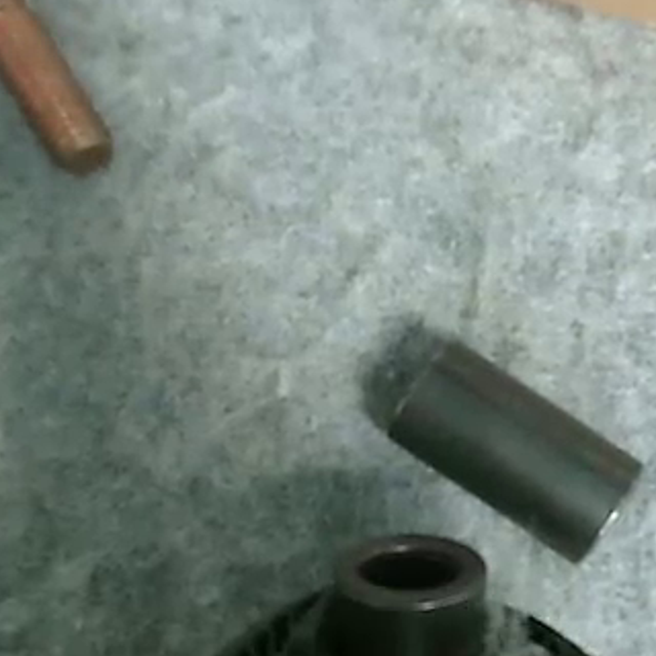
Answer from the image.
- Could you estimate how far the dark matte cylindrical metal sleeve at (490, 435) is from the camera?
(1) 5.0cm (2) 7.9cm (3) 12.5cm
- 3
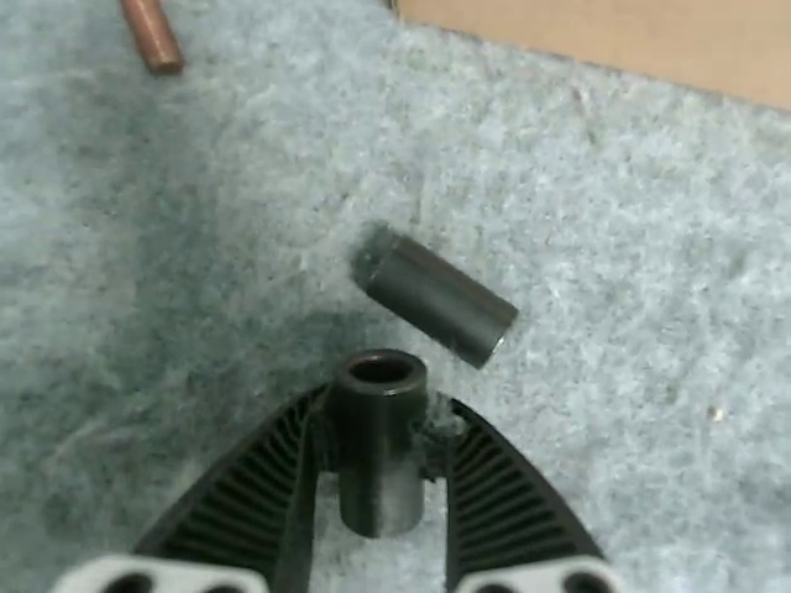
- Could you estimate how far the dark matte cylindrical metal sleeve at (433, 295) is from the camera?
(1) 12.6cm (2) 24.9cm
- 1
